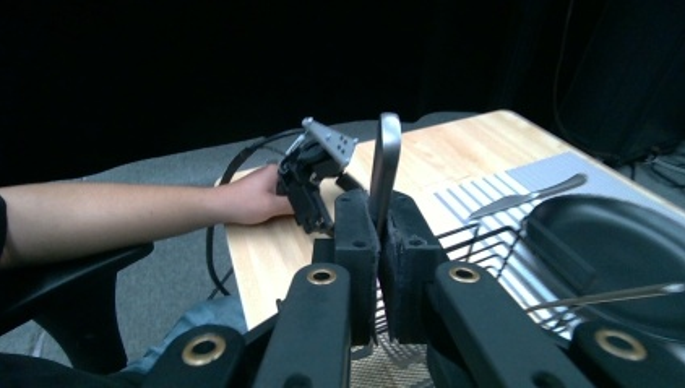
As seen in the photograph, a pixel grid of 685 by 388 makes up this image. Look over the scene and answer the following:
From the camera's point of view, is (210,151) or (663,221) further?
(210,151)

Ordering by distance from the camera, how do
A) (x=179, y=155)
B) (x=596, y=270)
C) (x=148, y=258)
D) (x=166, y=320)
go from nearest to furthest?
(x=596, y=270) → (x=166, y=320) → (x=148, y=258) → (x=179, y=155)

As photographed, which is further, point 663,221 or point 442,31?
point 442,31

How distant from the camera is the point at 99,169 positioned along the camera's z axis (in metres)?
1.33

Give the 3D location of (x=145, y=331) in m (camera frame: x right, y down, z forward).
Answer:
(-0.597, 0.418, 1.062)

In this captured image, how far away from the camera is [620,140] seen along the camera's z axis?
1473 millimetres

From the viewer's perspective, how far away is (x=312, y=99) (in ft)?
4.82

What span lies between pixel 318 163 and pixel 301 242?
0.360 ft

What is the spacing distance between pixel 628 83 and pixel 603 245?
4.323 ft

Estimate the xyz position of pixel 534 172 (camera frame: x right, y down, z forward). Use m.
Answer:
(0.309, -0.034, 0.564)

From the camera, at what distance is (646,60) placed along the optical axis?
1.29 meters

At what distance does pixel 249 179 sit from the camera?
451 mm

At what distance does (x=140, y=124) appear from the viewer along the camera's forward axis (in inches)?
50.36

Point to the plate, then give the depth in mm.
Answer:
[616, 242], 434 mm

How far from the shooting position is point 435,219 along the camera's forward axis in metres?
0.48

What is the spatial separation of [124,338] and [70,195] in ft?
2.80

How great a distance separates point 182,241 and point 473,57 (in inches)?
56.98

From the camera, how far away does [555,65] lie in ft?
4.94
